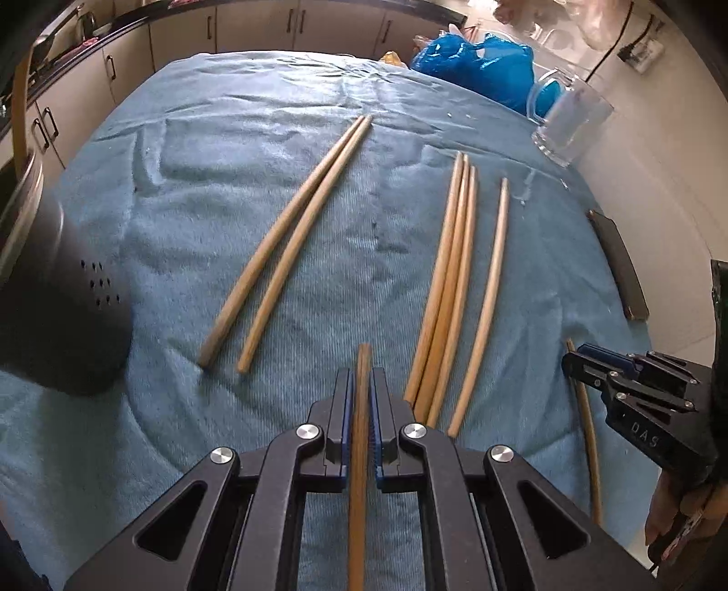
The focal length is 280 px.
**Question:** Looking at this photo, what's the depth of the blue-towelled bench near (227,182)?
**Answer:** It's about 6.3 in away.

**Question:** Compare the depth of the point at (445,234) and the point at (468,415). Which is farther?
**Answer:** The point at (445,234).

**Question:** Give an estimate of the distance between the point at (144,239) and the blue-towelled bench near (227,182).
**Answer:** 2.6 in or so.

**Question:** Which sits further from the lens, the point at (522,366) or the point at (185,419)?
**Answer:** The farther one is the point at (522,366).

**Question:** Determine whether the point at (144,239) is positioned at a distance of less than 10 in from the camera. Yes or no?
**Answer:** yes

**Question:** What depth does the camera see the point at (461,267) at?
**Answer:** Roughly 6.7 in.

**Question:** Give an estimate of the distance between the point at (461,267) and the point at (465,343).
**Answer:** I get 1.9 in.

